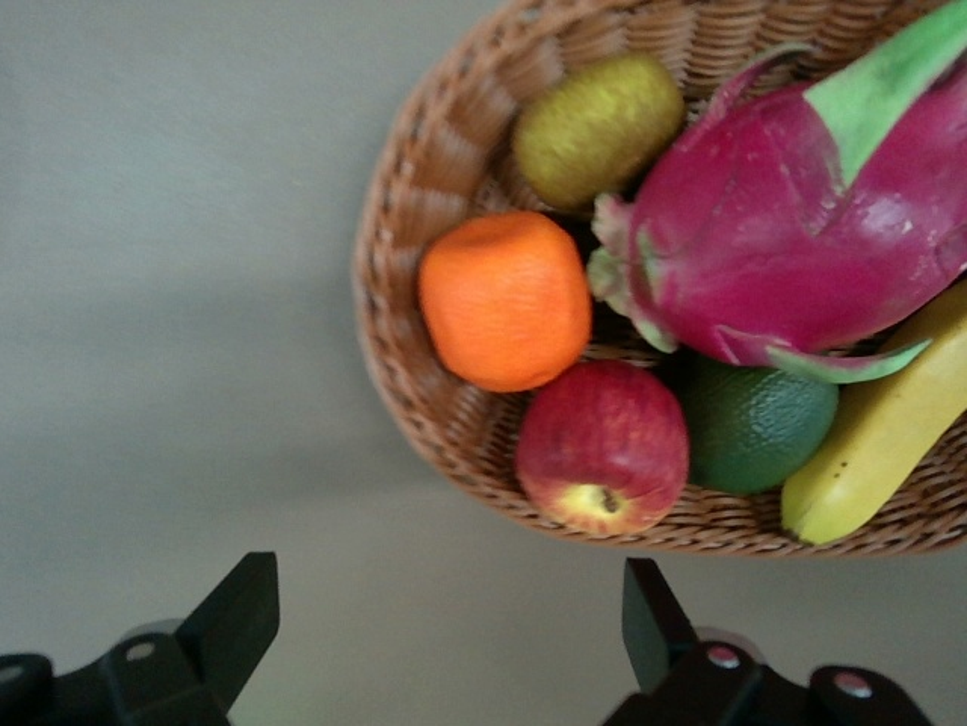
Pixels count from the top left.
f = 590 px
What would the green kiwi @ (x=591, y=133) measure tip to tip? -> 6.6 cm.
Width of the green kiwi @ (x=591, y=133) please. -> 4.5 cm.
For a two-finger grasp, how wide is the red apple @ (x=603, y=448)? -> 6.9 cm.
